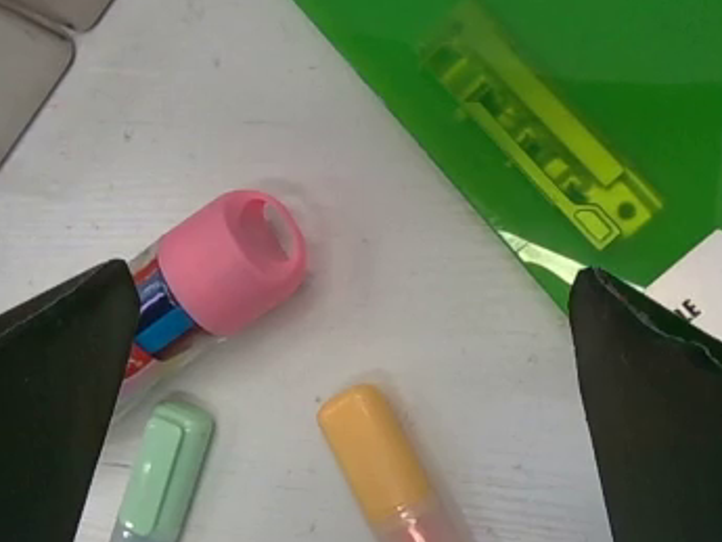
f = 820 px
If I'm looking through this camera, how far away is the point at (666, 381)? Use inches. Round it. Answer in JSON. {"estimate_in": 4}
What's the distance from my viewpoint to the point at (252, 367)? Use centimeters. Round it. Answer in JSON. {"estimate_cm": 31}
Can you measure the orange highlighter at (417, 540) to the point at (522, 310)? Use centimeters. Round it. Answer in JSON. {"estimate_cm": 8}
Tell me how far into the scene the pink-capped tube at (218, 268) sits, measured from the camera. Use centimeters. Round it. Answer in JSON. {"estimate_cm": 27}
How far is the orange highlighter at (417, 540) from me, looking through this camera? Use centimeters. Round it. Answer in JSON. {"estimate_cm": 26}
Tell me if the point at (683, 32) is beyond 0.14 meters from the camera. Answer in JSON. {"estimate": true}
